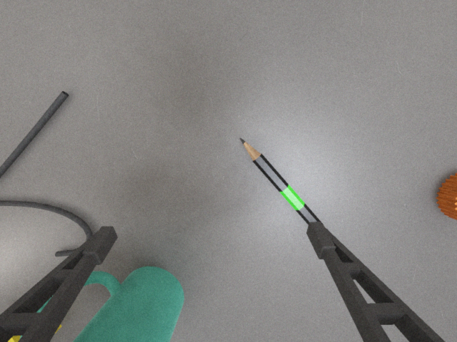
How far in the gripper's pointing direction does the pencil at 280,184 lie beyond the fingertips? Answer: 75 mm.
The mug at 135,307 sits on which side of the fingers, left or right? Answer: Left.
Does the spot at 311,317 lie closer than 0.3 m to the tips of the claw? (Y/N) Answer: Y.
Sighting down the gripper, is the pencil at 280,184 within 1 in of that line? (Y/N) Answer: N.
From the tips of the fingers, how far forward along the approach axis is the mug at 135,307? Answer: 17 mm.
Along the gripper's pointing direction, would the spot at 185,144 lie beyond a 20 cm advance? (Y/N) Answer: N.
